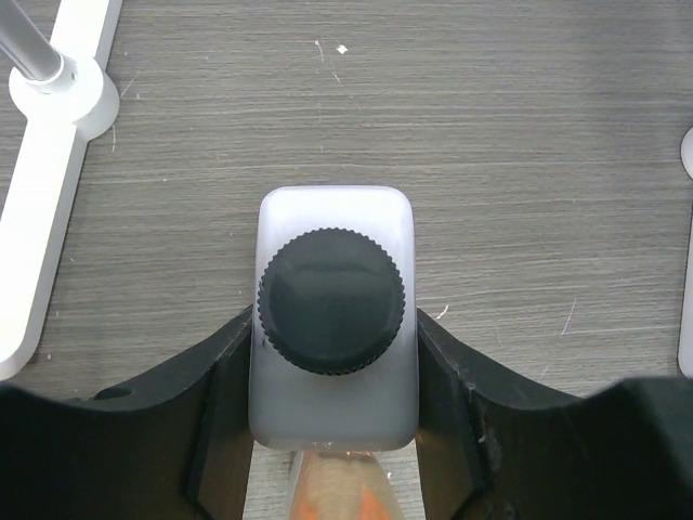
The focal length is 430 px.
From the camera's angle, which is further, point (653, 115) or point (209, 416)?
point (653, 115)

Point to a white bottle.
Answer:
[335,216]

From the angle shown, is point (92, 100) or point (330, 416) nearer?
point (330, 416)

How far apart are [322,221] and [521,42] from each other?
12.15 inches

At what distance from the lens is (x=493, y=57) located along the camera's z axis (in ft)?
1.096

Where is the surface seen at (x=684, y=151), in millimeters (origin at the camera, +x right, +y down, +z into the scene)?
(272, -90, 333)

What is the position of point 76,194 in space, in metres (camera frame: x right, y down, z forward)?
(-0.180, -0.048, 0.287)

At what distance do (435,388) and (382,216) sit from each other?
0.053 m

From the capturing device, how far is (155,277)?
283 millimetres

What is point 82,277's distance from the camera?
0.914ft

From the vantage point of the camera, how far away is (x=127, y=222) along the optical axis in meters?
0.287

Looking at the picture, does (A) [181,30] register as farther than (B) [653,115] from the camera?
No

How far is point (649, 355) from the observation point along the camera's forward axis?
30.2 cm

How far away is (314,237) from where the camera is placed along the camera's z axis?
106mm

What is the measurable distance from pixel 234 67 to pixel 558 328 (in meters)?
0.302

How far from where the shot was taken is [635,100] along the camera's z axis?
338mm

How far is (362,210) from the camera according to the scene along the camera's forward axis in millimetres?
128

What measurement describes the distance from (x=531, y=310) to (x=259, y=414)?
9.50 inches
